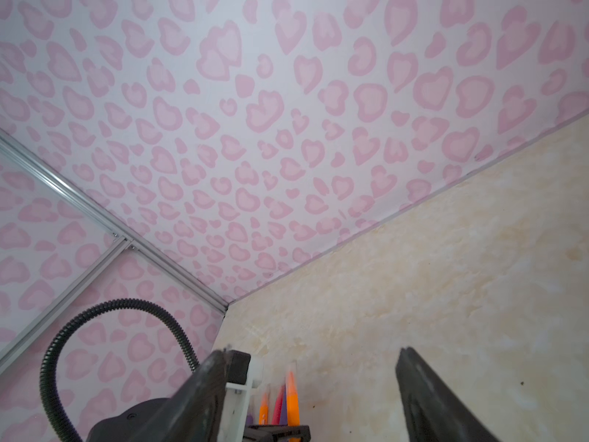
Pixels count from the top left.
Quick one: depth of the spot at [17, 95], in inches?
Roughly 25.4 in.

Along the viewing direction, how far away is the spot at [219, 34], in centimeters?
Roughly 49.6 cm.

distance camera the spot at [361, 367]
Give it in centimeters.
Roughly 40.5 cm.

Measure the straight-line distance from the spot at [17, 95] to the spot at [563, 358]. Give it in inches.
Roughly 44.2 in.

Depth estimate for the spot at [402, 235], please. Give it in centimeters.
Roughly 53.6 cm.

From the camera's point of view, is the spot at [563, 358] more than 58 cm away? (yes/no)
No.

